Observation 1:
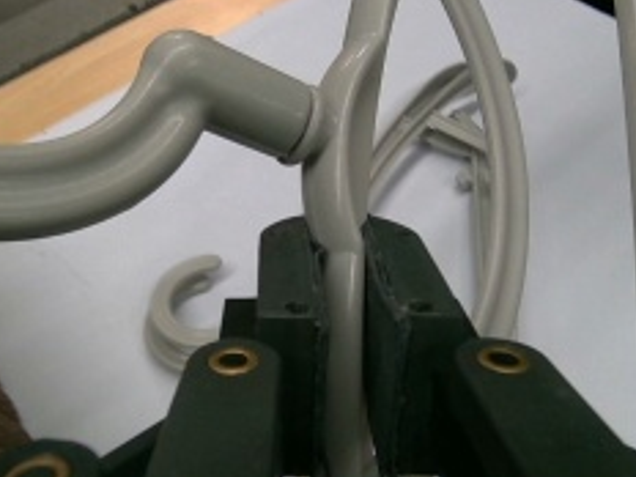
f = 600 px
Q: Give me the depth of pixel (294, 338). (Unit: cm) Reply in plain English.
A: Looks like 7.7 centimetres.
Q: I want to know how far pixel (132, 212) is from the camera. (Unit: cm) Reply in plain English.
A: It's 37.3 centimetres away.
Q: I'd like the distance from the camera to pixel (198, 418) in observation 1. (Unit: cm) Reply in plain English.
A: About 6.1 centimetres.
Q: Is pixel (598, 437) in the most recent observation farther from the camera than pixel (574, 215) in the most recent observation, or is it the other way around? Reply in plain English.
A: The farther one is pixel (574, 215) in the most recent observation.
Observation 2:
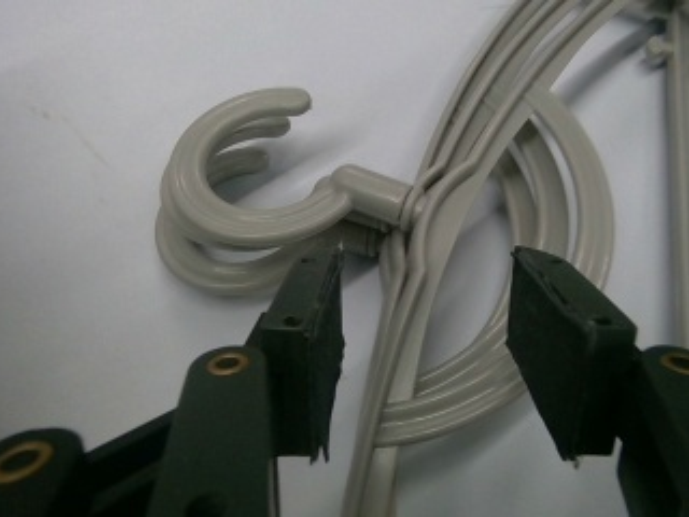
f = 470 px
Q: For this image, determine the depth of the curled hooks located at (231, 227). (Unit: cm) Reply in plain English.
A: 14.8 centimetres from the camera.
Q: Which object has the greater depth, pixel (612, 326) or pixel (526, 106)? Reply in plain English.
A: Farther: pixel (526, 106)
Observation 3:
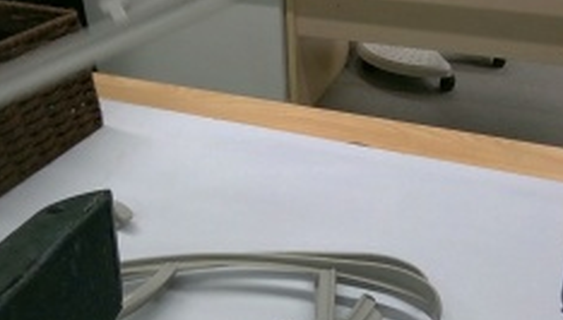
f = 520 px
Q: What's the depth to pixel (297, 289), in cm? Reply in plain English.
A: 34.5 centimetres from the camera.
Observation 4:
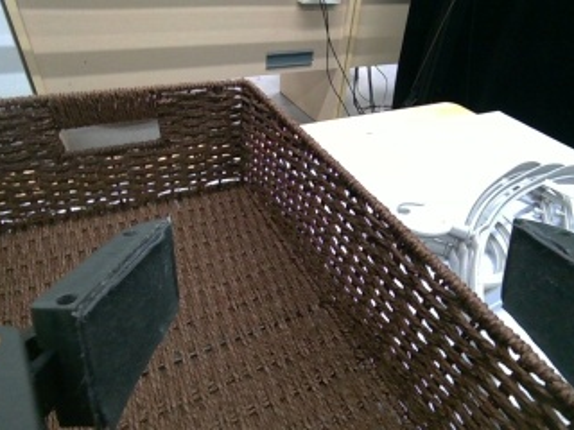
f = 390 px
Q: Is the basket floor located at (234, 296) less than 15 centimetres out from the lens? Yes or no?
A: No
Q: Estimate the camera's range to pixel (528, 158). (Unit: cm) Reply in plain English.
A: 54.3 centimetres from the camera.
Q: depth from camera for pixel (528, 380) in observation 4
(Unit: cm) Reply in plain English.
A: Somewhere near 16.2 centimetres.
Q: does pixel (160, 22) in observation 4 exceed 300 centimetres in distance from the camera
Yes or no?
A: No
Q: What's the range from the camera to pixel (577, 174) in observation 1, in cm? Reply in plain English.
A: Approximately 39.0 centimetres.
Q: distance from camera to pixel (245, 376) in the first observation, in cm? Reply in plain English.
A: Its depth is about 6.8 centimetres.
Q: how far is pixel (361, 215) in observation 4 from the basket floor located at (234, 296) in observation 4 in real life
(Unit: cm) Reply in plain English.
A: I get 12.7 centimetres.
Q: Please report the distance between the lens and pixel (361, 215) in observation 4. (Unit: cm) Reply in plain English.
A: Looks like 24.5 centimetres.
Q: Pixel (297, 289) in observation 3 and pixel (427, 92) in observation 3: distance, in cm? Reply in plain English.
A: About 171.1 centimetres apart.
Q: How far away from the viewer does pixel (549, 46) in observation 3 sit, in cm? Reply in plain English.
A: Approximately 134.1 centimetres.
